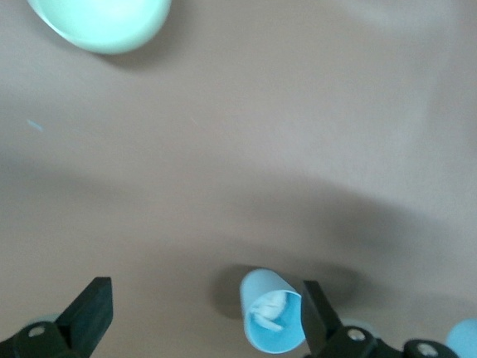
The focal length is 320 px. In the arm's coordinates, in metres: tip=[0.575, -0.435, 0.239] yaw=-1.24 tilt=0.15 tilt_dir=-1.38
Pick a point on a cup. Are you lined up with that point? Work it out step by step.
Cup: pixel (270, 301)
Spot straight below the gripper: (189, 204)
Error right in the image ~ 0.089 m
Error up in the image ~ -0.111 m
Image right, in the arm's axes = (cos(yaw), sin(yaw)) = (cos(-1.24), sin(-1.24)) = (0.325, -0.946)
Image up, in the arm's axes = (-sin(yaw), cos(yaw)) = (0.946, 0.325)
Move = error right * image right + error up * image up = 0.089 * (0.325, -0.946) + (-0.111) * (0.946, 0.325) = (-0.076, -0.120) m
New position = tip + move = (0.575, -0.435) + (-0.076, -0.120) = (0.499, -0.555) m
Distance to move = sqrt((-0.076)**2 + (-0.120)**2) = 0.142 m
Lined up (within 0.02 m)? 0.142 >= 0.02, so no
